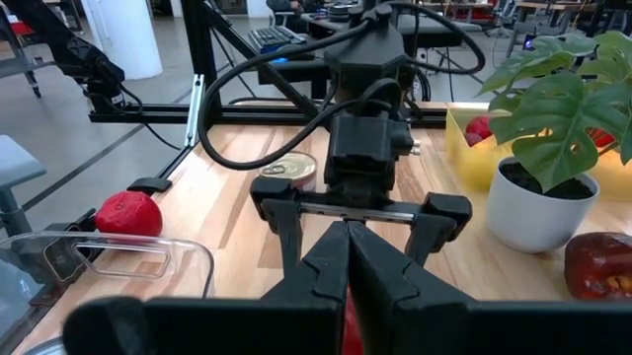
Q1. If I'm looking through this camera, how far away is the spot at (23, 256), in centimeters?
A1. 29.5 centimeters

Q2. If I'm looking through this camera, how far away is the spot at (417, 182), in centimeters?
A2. 49.4 centimeters

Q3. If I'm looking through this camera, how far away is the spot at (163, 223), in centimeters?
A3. 41.4 centimeters

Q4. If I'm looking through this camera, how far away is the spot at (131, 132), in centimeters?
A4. 266.2 centimeters

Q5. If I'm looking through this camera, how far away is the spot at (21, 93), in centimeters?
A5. 356.0 centimeters

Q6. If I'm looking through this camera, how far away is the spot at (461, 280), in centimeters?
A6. 33.2 centimeters

